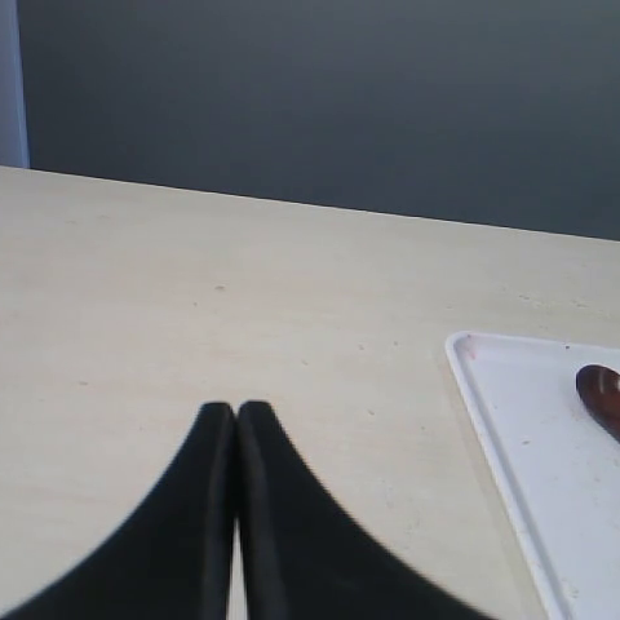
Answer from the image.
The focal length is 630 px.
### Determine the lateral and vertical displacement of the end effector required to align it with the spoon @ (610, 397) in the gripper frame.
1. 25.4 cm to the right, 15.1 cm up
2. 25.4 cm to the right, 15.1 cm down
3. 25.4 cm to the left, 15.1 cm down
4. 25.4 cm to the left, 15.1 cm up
2

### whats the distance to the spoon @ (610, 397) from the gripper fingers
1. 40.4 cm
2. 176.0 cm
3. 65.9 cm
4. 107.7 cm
1

